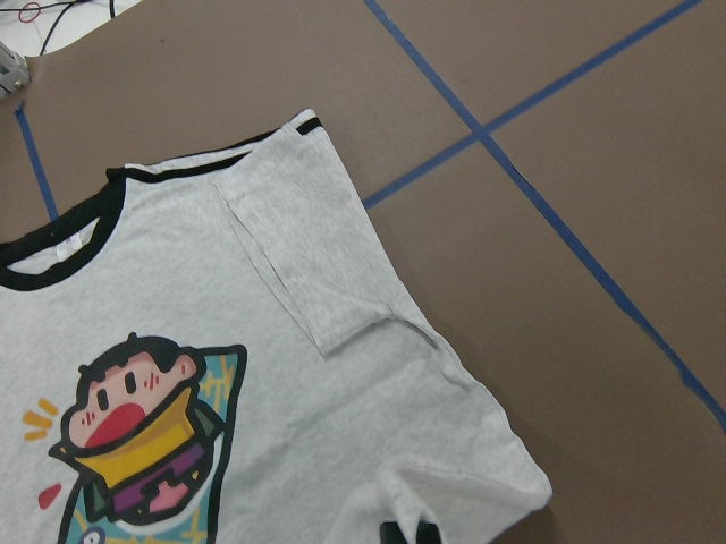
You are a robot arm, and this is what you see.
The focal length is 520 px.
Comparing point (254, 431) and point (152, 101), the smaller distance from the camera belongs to point (254, 431).
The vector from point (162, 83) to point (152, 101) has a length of 0.025 metres.
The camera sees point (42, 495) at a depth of 0.434 metres.
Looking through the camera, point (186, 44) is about 0.592 metres away.
